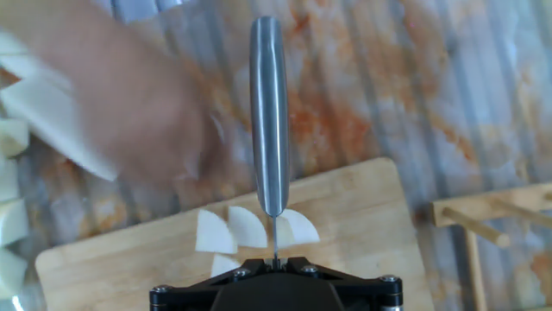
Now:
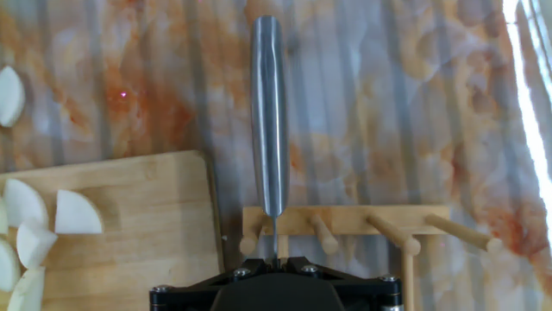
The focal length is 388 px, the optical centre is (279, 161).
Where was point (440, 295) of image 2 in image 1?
out of view
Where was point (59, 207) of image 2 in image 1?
[280, 224]
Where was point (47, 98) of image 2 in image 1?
[238, 130]
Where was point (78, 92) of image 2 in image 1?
hidden
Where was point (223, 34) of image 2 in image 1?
[386, 47]
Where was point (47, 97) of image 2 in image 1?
[238, 129]
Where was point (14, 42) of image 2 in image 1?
[199, 85]
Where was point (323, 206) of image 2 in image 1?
[503, 188]
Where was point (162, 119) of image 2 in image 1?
[342, 133]
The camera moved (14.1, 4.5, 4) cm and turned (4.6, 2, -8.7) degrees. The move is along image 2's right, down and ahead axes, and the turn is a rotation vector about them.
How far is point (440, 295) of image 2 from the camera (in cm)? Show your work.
Match in image 1: out of view, so can't triangulate
Depth by eye: about 31.3 cm
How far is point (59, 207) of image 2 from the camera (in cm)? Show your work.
Match in image 1: (280, 224)
Lens distortion: small
With the camera's turn undone = (280, 224) rotated by (-4.6, -2, 8.7) degrees = (254, 255)
Disparity in x = 254 - 59 = 195 px
Pixels from centre = 254 - 279 = -25 px
Depth = (focal length * move right - pixels from centre * move ahead) / disparity = (388 * 14.1 - (-25) * 4) / 195 = (5470.8 - (-100)) / 195 = 5570.8 / 195 = 28.6 cm
